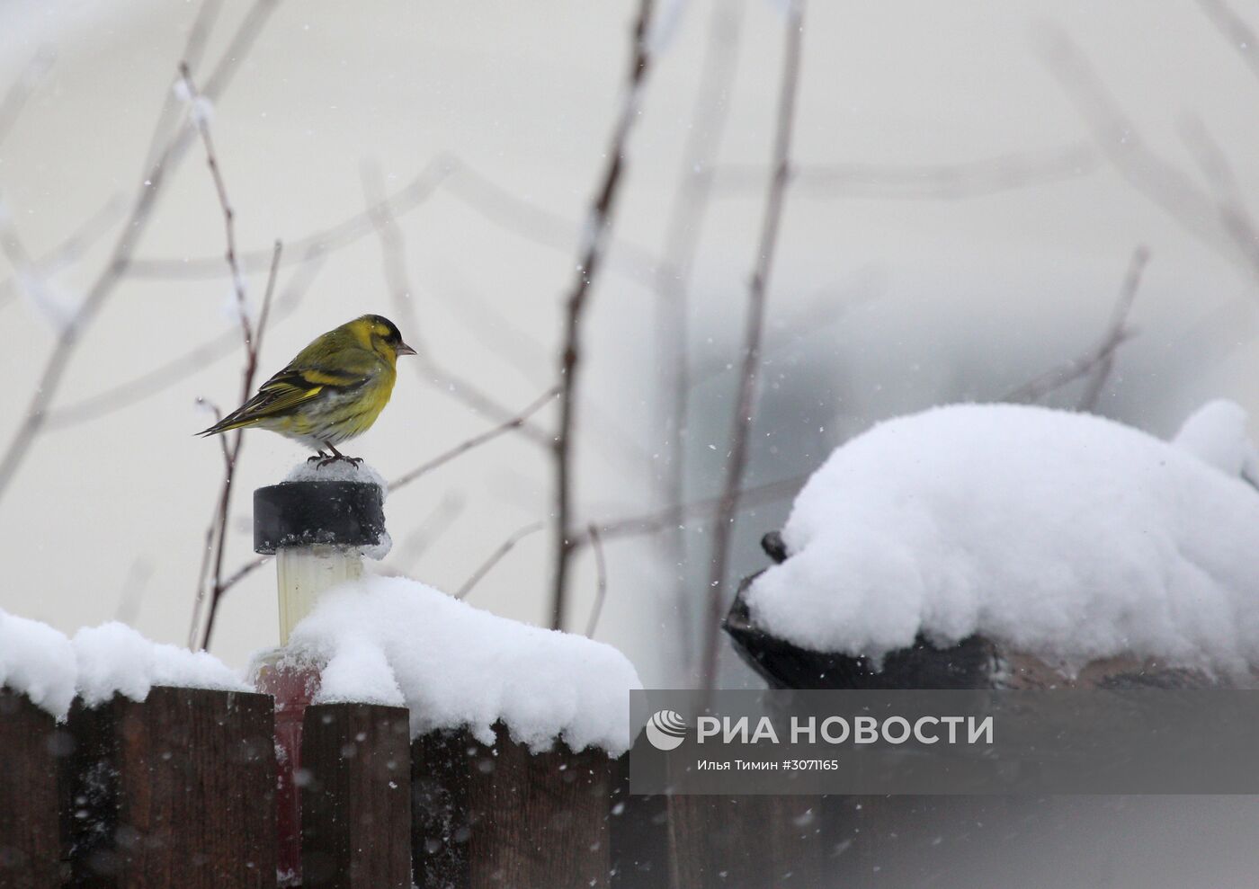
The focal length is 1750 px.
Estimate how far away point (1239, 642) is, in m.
1.13
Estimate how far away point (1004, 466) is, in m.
1.12
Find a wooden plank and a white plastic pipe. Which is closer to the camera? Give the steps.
Wooden plank: at (172, 791), depth ≈ 78.8 cm
White plastic pipe: at (310, 578), depth ≈ 92.7 cm
Depths: 78.8 < 92.7
Closer: wooden plank
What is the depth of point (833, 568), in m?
1.05
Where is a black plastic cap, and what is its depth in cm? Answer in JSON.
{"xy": [317, 515], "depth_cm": 90.4}
